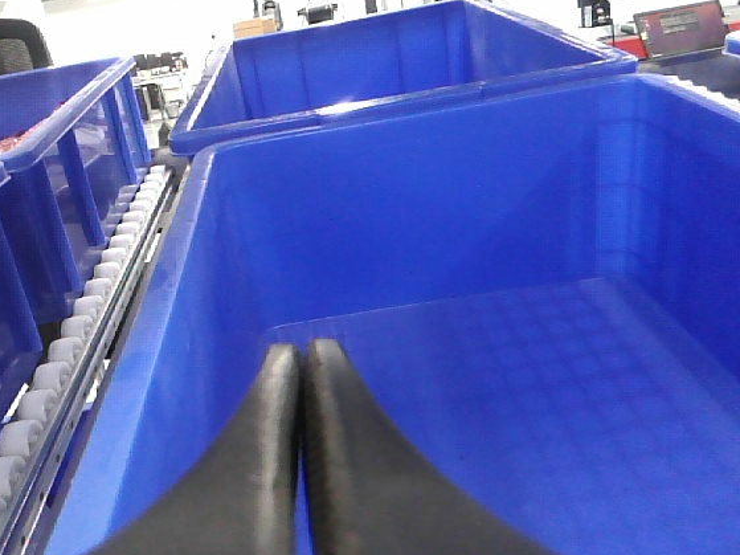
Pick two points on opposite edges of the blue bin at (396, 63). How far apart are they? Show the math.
True size ≈ 35.8 cm
Edge pixels: (188, 103), (562, 32)
Size in pixels = sqrt((562 - 188)^2 + (103 - 32)^2) = 381 px
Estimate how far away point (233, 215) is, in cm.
47.0
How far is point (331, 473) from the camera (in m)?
0.08
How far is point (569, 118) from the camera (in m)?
0.47
